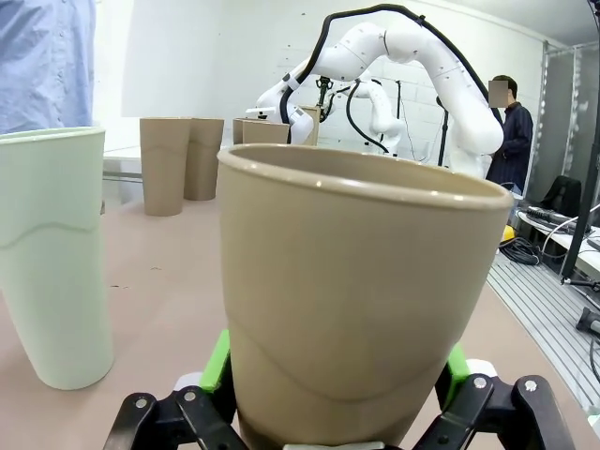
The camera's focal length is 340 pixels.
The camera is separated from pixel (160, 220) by 518 millimetres.
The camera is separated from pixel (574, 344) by 478 millimetres.
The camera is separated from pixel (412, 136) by 3332 millimetres.
